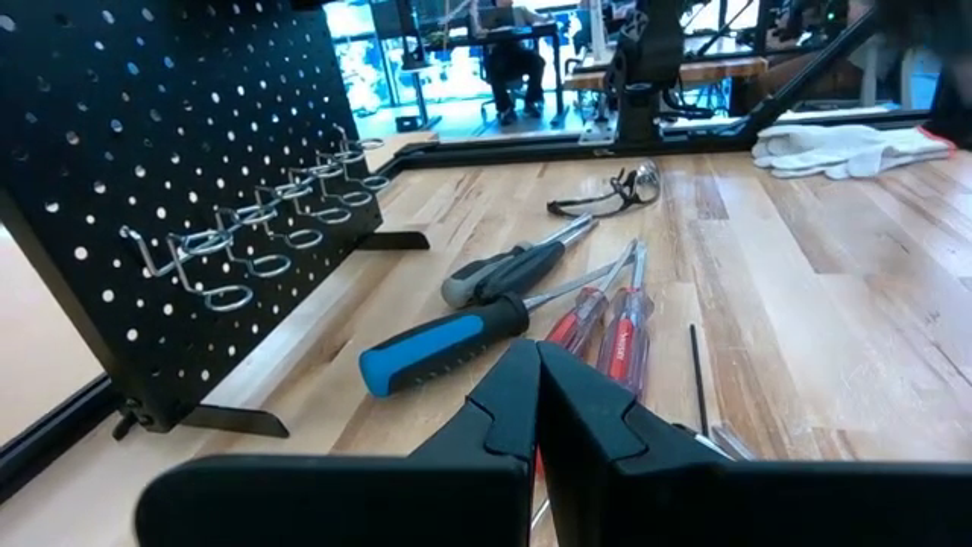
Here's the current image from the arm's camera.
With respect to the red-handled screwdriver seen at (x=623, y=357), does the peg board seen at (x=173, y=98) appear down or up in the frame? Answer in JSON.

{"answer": "up"}

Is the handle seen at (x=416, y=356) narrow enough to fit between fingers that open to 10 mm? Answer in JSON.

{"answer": false}

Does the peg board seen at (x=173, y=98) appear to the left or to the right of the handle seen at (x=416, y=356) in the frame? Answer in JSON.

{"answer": "left"}

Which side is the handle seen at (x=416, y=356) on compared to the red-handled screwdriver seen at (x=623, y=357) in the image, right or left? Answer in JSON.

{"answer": "left"}

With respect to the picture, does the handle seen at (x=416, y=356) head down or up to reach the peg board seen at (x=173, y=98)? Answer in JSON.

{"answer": "up"}

